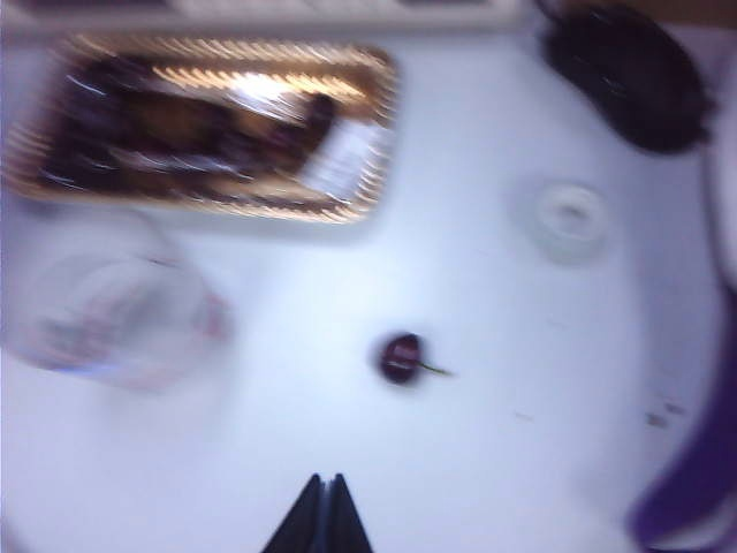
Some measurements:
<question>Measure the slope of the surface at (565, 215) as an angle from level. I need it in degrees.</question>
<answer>10</answer>
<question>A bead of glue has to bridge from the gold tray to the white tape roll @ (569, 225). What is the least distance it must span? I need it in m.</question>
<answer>0.093</answer>
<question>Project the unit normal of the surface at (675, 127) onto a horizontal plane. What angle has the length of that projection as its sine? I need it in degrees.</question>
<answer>53</answer>
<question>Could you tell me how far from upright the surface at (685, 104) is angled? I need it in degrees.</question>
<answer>62</answer>
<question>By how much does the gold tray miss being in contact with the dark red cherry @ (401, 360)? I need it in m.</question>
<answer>0.074</answer>
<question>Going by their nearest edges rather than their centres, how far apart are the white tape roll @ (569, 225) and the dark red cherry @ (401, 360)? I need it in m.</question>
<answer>0.098</answer>
